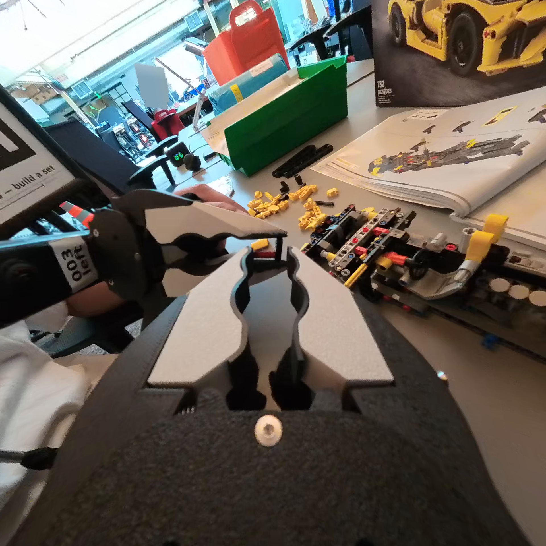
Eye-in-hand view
- Depth to pixel (343, 336), please. Measure in cm.
- About 7.6 cm.
- depth of pixel (251, 258)
Measure in cm.
- About 12.7 cm.
- How far is pixel (87, 185) from me, looking through this camera, in cm?
- About 54.9 cm.
- Along the viewing direction, how far away is pixel (196, 293), in cm?
- About 9.5 cm.
